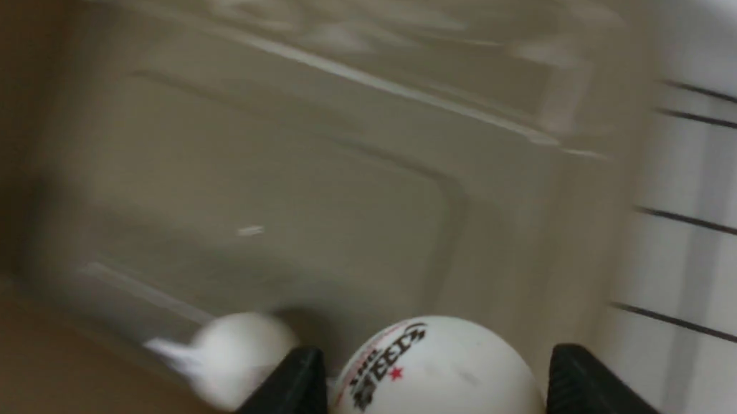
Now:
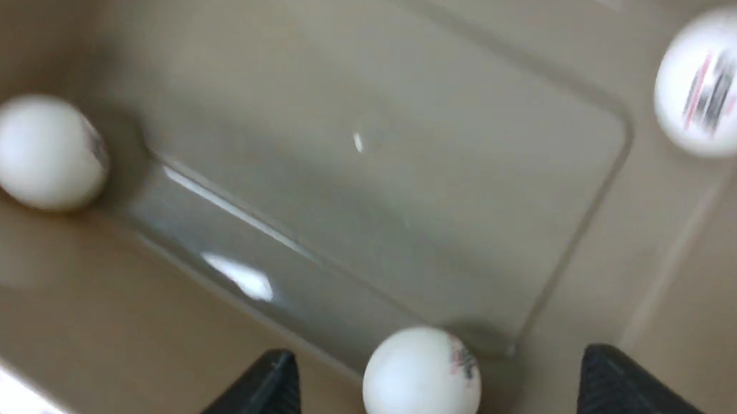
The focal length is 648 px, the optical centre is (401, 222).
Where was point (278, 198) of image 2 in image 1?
[184, 285]
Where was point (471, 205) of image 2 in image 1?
[340, 270]
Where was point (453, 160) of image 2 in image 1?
[322, 234]
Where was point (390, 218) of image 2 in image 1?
[276, 290]
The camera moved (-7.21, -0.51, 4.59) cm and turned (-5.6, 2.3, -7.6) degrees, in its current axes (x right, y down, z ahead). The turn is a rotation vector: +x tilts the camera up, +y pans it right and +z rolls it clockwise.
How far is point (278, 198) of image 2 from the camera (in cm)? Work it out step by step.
Same point in image 1: (184, 285)
Lens distortion: small
Corrected for the turn = (184, 285) rotated by (5.6, -2.3, 7.6) degrees = (153, 191)
Shift in x = 153 - 278 = -125 px
Pixels from centre = 153 - 401 = -248 px
Depth = (focal length * move right - pixels from centre * move ahead) / shift = (648 * (-7.21) - (-248) * 4.59) / (-125) = (-4672.08 - (-1138.32)) / (-125) = -3533.76 / (-125) = 28.3 cm
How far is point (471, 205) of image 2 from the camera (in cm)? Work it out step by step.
Same point in image 1: (340, 270)
Lens distortion: small
Corrected for the turn = (340, 270) rotated by (5.6, -2.3, 7.6) degrees = (312, 197)
Shift in x = 312 - 471 = -159 px
Pixels from centre = 312 - 401 = -89 px
Depth = (focal length * move right - pixels from centre * move ahead) / shift = (648 * (-7.21) - (-89) * 4.59) / (-159) = (-4672.08 - (-408.51)) / (-159) = -4263.57 / (-159) = 26.8 cm
